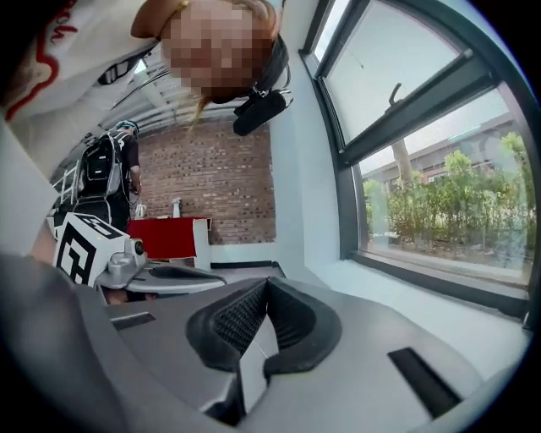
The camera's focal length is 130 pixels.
For this image, determine the depth of the brick wall @ (210, 185). In m, please.
Answer: Estimated at 1.76 m.
For this image, determine the depth of pixel (316, 218). In m, please.
Answer: Estimated at 0.74 m.
For this image, determine the depth of pixel (195, 222). In m, please.
Answer: Estimated at 1.23 m.
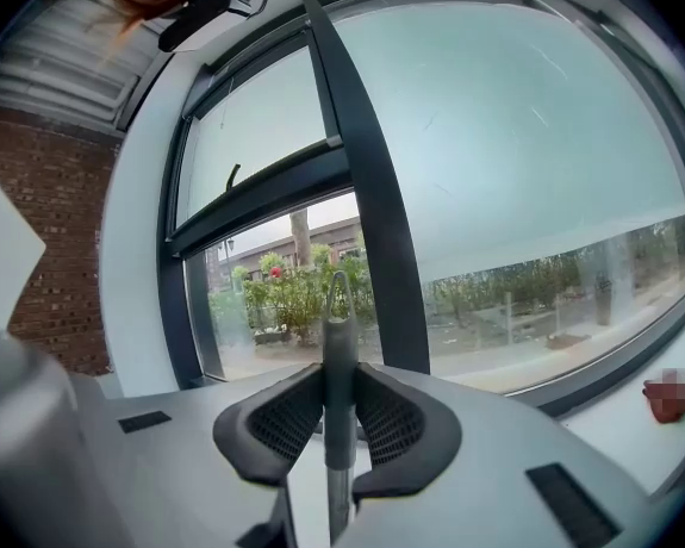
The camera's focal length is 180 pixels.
For this image, determine the depth of the handle @ (338, 328). In m, please.
Answer: Estimated at 0.11 m.
For this image, determine the depth of pixel (313, 232). In m, please.
Answer: Estimated at 0.46 m.
For this image, determine the depth of pixel (212, 226). In m, please.
Answer: Estimated at 0.51 m.
